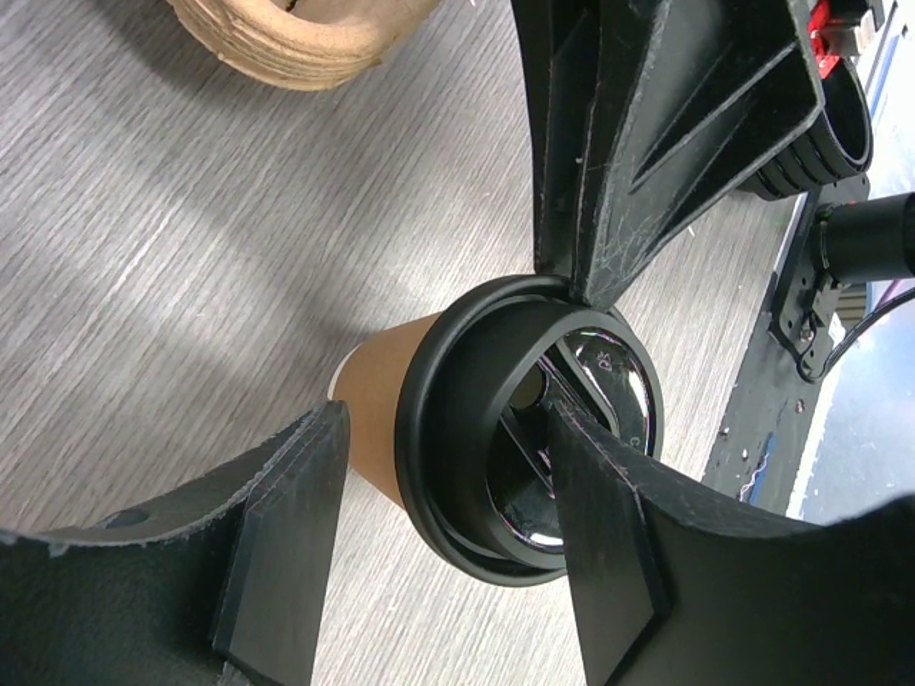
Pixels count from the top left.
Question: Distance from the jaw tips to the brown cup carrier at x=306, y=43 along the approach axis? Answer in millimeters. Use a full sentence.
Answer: Along the gripper's pointing direction, the brown cup carrier at x=306, y=43 lies ahead of the fingertips by 82 mm.

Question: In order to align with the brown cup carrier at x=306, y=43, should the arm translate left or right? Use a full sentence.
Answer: In this image, the brown cup carrier at x=306, y=43 sits on the gripper's left.

